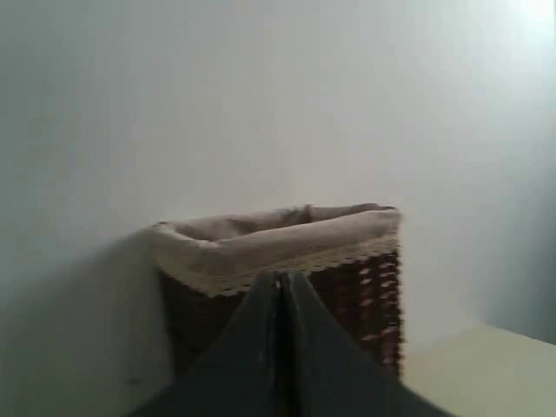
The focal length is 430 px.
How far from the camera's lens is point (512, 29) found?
1.070 metres

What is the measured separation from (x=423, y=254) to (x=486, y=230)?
215 millimetres

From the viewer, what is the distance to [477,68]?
1.015 metres

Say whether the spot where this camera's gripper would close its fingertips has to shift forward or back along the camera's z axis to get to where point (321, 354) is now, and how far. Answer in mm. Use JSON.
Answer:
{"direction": "back", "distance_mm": 44}

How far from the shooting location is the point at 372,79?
2.836ft

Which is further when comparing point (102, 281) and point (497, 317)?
point (497, 317)

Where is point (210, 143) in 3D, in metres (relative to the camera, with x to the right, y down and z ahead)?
(-0.108, -0.075, 0.702)

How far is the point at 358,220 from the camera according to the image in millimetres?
566

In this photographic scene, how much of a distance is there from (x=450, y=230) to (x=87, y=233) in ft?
2.551

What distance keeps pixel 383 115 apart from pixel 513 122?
1.411ft

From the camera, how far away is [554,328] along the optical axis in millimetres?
1227

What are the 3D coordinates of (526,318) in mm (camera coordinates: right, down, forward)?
(672, 347, 1160)

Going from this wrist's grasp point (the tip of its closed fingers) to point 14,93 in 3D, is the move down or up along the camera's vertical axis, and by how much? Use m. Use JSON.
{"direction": "up", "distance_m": 0.156}

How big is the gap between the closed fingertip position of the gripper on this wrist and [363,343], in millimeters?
497

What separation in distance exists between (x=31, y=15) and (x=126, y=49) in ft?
0.400

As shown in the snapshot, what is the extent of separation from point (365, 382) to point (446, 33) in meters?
1.038

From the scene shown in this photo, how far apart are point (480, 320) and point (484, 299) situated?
52 millimetres

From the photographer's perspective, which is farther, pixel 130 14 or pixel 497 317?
pixel 497 317

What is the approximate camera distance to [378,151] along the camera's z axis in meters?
0.883

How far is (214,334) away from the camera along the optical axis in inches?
19.56

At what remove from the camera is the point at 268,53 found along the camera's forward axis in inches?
29.34

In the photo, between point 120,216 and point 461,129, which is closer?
point 120,216

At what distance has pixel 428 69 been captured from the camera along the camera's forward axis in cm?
94.0

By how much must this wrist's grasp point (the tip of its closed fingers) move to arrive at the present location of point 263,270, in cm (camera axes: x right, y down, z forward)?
(-1.6, 6.3, 37.6)

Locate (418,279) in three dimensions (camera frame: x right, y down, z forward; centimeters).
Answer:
(31.6, 20.1, 95.7)
